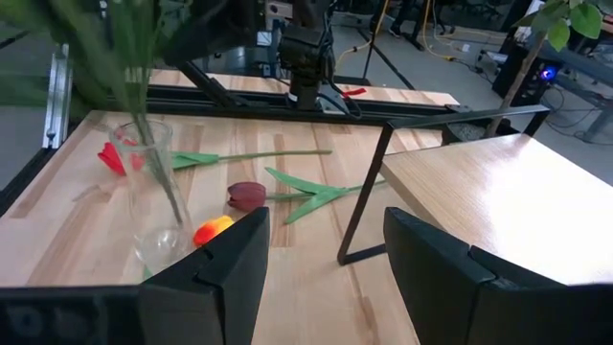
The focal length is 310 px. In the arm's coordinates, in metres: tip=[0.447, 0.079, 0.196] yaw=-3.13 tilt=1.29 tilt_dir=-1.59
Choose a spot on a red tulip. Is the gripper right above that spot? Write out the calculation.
Red tulip: at (247, 192)
Spot straight below the gripper: below the image
Offset right in the image ≈ -0.066 m
Offset up in the image ≈ 0.209 m
Image right, in the arm's axes = (cos(yaw), sin(yaw)) = (cos(-3.13), sin(-3.13)) = (-1.000, -0.012)
Image up, in the arm's axes = (-sin(yaw), cos(yaw)) = (0.012, -1.000)
Move = offset right * image right + offset up * image up = -0.066 * (-1.000, -0.012) + 0.209 * (0.012, -1.000) = (0.069, -0.208) m
New position = tip + move = (0.447, 0.079) + (0.069, -0.208) = (0.516, -0.129) m
Length of the move = sqrt(0.069^2 + (-0.208)^2) = 0.219 m
Lined up (within 0.02 m)? 0.219 >= 0.02, so no
